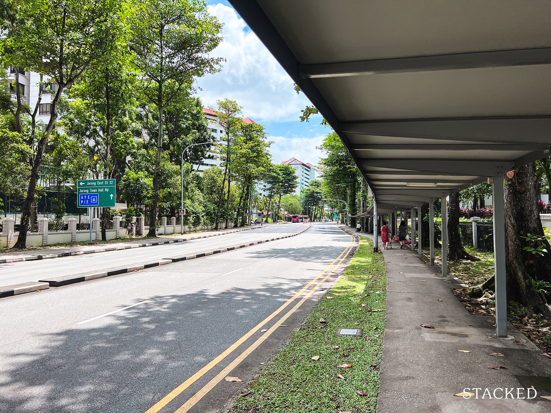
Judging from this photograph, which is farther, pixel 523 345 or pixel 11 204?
pixel 11 204

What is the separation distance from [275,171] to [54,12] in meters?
54.5

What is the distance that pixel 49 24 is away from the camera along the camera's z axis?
63.0 ft

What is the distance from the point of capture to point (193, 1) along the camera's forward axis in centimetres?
2812

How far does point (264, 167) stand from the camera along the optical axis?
5978cm

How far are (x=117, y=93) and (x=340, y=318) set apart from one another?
2550 centimetres

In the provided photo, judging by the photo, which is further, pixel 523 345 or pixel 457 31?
pixel 523 345

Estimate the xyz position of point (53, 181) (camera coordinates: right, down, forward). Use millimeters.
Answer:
(-23698, -2694, 40125)

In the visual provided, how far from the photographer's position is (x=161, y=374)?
430cm

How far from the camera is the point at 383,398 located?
3.59 meters

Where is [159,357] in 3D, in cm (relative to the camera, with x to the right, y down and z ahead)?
(-148, 193, 480)

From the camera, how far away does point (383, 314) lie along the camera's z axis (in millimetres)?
6750

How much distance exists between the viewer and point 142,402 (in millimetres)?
3654

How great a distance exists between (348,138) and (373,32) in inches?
106

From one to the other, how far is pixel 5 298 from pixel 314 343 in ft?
23.4

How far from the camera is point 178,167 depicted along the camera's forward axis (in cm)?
3912

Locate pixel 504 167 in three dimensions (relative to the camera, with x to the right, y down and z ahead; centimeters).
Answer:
(341, -58, 560)

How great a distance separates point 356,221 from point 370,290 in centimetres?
6484

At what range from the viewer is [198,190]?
47656mm

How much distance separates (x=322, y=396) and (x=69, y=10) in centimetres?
2277

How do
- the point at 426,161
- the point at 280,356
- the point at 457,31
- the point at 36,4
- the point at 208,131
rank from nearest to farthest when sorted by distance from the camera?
1. the point at 457,31
2. the point at 280,356
3. the point at 426,161
4. the point at 36,4
5. the point at 208,131

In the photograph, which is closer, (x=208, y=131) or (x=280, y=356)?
(x=280, y=356)

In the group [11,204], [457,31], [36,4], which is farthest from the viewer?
[11,204]
